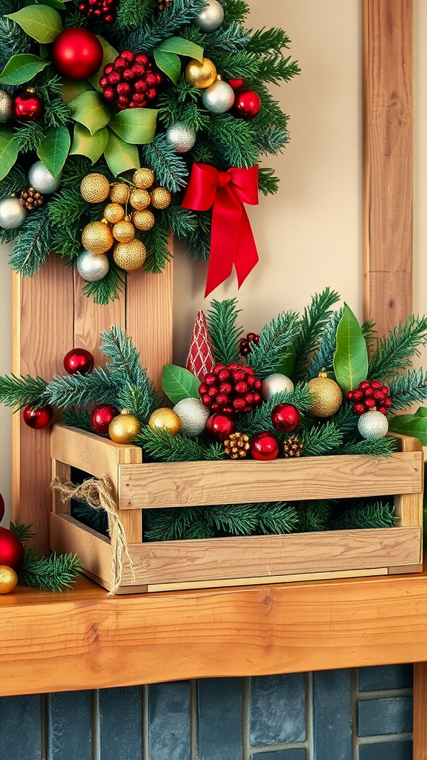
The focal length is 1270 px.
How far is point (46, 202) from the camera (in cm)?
165.1
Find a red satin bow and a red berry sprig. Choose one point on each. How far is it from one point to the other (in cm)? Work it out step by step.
Red satin bow: pixel (225, 218), depth ~ 171.8 cm
Red berry sprig: pixel (230, 389), depth ~ 155.2 cm
Offset across the image ~ 22.9 cm
Depth offset = 171.8 - 155.2 = 16.6 cm
Straight-line distance = sqrt(offset across the image**2 + depth offset**2) = sqrt(22.9**2 + 16.6**2) = 28.3 cm
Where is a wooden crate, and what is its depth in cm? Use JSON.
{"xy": [239, 489], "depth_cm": 152.7}
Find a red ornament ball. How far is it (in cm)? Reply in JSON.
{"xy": [77, 53], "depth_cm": 158.7}
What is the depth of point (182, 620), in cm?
150.1
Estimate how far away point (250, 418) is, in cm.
158.2
